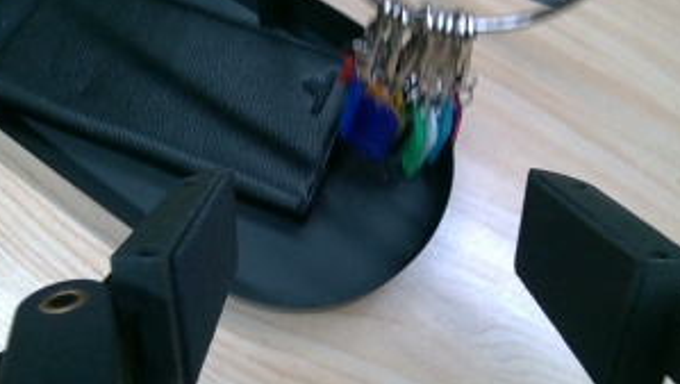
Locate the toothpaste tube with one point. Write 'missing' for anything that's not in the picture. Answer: missing
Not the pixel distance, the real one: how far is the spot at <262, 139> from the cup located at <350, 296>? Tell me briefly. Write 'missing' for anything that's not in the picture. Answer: missing
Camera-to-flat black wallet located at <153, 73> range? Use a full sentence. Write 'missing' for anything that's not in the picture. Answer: In camera coordinates, the flat black wallet located at <153, 73> has a depth of 263 millimetres.
